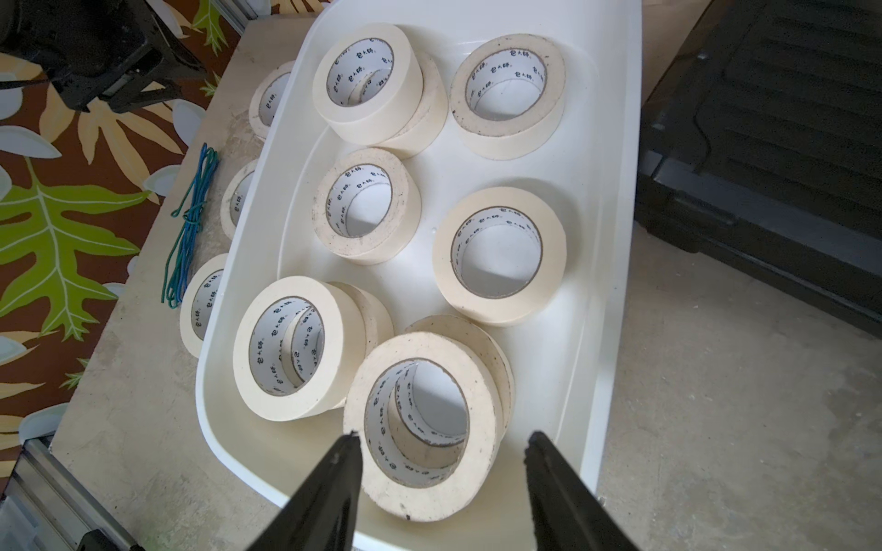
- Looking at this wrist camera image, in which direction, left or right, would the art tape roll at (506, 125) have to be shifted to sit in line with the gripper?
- Left
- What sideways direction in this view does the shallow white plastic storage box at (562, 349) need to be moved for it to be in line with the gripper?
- Left
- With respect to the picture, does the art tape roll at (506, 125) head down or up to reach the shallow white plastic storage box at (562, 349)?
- Down
